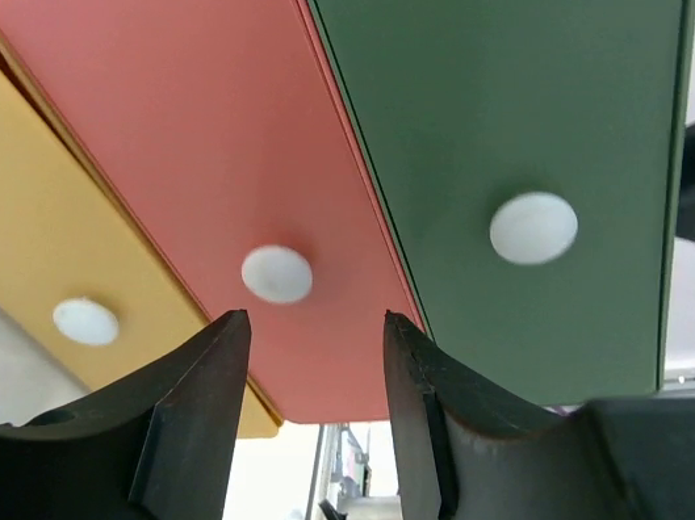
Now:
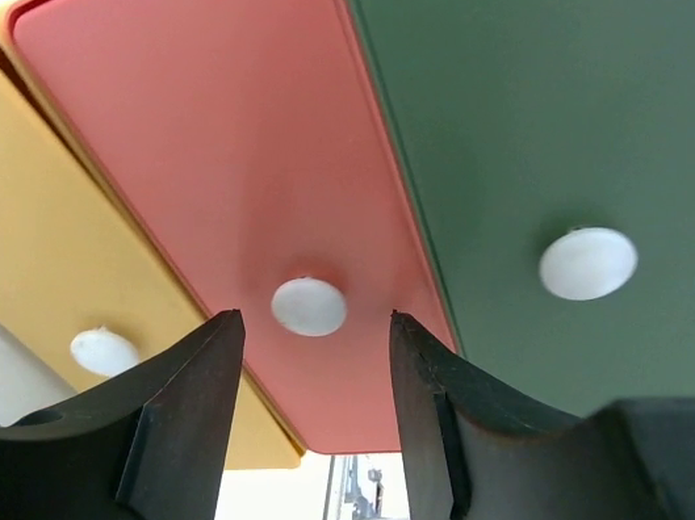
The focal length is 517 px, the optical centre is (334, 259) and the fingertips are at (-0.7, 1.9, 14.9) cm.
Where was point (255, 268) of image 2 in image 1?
[227, 238]
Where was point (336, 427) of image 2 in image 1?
[310, 396]
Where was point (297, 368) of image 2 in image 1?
[270, 336]
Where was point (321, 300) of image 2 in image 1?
[288, 266]
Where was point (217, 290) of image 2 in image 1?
[196, 266]
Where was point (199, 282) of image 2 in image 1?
[178, 259]
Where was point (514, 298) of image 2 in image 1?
[468, 263]
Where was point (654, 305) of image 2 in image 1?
[599, 269]
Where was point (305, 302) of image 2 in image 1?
[273, 269]
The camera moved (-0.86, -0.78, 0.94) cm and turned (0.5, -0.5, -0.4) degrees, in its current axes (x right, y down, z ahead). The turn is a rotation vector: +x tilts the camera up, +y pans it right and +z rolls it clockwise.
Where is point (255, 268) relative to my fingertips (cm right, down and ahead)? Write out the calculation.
Match in image 1: (227, 238)
Lens distortion: small
Corrected for the turn = (227, 238) rotated by (-0.5, 0.5, 0.4) degrees = (232, 242)
Shift in y = 242 - 268 = -26 px
Pixels from centre = 242 - 259 = -17 px
Depth = (focal length · move down - pixels from centre · move ahead) / shift = (517 · (-0.78) - (-17) · 0.94) / (-26) = (-403.26 - (-15.98)) / (-26) = -387.28 / (-26) = 14.9 cm
Right of the camera = (x - centre x) · depth / focal length = (255 - 334) · 14.9 / 517 = -2.3 cm
Down from the camera = (y - centre y) · depth / focal length = (268 - 259) · 14.9 / 517 = 0.3 cm
From the fingertips = (right, down, depth) - fingertips = (-2.3, 0.3, 14.9) - (-0.7, 1.9, 14.9) = (-1.6, -1.6, 0.0) cm
Between the fingers? maybe
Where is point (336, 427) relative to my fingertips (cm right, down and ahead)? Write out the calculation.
Match in image 1: (310, 396)
Lens distortion: small
Corrected for the turn = (310, 396) rotated by (-0.5, 0.5, 0.4) degrees = (313, 401)
Shift in y = 401 - 427 = -26 px
Pixels from centre = 401 - 259 = 142 px
Depth = (focal length · move down - pixels from centre · move ahead) / shift = (517 · (-0.78) - 142 · 0.94) / (-26) = (-403.26 - 133.48) / (-26) = -536.74 / (-26) = 20.6 cm
Right of the camera = (x - centre x) · depth / focal length = (336 - 334) · 20.6 / 517 = 0.1 cm
Down from the camera = (y - centre y) · depth / focal length = (427 - 259) · 20.6 / 517 = 6.7 cm
From the fingertips = (right, down, depth) - fingertips = (0.1, 6.7, 20.6) - (-0.7, 1.9, 14.9) = (0.8, 4.8, 5.7) cm
Between the fingers? no
